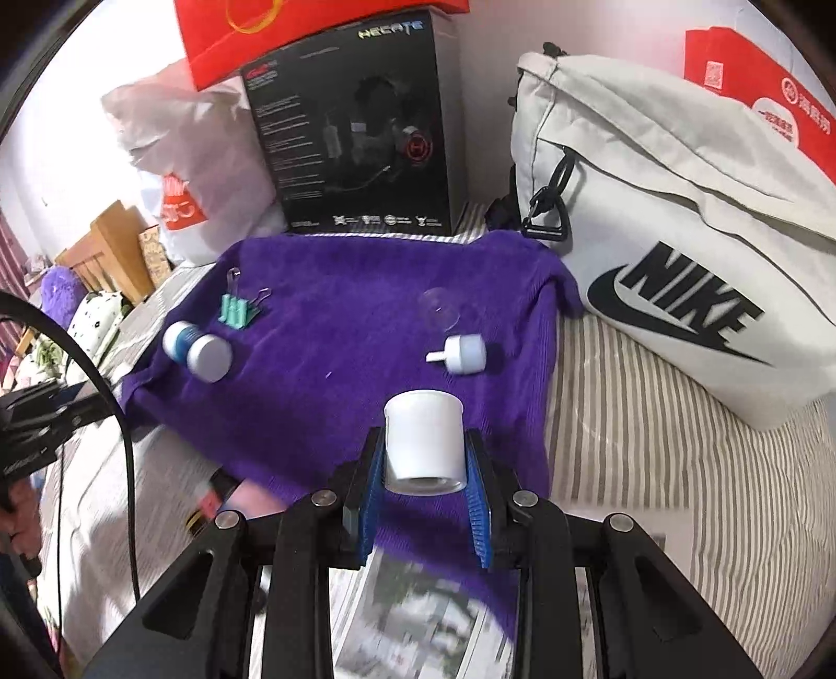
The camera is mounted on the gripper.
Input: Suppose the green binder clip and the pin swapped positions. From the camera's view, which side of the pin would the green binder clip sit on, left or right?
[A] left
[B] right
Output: [B]
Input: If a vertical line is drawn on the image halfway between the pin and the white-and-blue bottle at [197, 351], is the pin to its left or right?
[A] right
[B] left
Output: [A]
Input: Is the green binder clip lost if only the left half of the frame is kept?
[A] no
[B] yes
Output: [A]
